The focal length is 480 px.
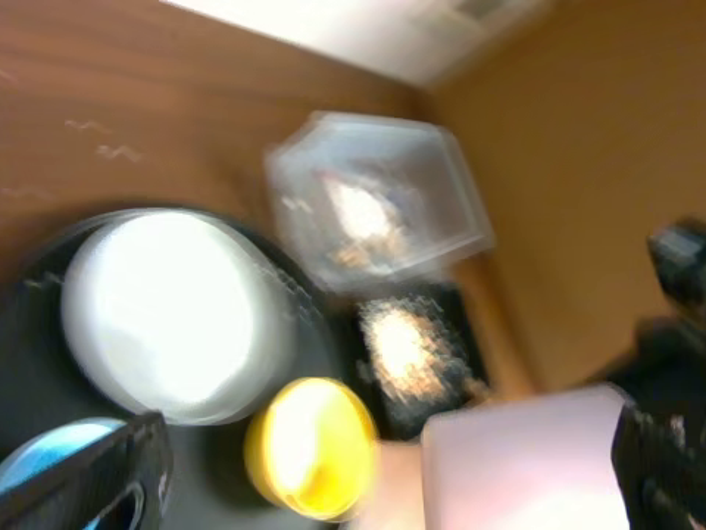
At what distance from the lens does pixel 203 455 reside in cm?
40.8

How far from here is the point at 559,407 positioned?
0.726 ft

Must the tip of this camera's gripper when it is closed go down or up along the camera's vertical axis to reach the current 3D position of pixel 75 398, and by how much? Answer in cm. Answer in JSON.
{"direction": "down", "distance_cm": 6.1}

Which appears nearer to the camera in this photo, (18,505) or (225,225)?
(18,505)

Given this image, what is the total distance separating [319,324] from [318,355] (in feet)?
0.120

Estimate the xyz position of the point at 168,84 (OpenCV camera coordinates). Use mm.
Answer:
(-197, -194, 531)

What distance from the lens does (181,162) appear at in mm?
507

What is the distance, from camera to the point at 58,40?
17.95 inches

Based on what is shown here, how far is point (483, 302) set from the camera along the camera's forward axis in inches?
34.21

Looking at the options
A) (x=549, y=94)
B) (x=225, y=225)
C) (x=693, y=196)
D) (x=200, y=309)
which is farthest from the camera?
(x=549, y=94)

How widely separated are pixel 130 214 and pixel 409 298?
403 mm

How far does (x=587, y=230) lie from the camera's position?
819mm

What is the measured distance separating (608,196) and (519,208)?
0.531 ft

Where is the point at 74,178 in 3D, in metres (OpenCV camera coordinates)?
(-0.232, -0.072, 0.420)

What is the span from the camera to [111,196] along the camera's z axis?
437mm

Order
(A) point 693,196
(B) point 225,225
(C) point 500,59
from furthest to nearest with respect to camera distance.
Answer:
1. (C) point 500,59
2. (A) point 693,196
3. (B) point 225,225

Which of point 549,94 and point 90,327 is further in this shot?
point 549,94

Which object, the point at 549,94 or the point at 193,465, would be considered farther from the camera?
the point at 549,94

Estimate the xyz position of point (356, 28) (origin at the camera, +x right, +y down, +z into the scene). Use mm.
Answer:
(7, -378, 765)

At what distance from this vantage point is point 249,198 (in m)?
0.558

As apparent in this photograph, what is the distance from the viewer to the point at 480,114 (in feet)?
3.095

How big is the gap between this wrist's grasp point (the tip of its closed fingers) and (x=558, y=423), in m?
0.154

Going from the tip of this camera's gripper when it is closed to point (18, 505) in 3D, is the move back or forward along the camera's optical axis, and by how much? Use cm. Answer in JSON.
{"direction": "back", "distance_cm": 3.0}

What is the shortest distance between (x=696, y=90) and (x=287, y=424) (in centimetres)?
77.3

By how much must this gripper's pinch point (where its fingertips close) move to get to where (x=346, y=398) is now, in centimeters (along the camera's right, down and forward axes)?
(-1.3, 10.0, 38.7)

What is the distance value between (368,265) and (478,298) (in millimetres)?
331

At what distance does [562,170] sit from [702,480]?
2.853 ft
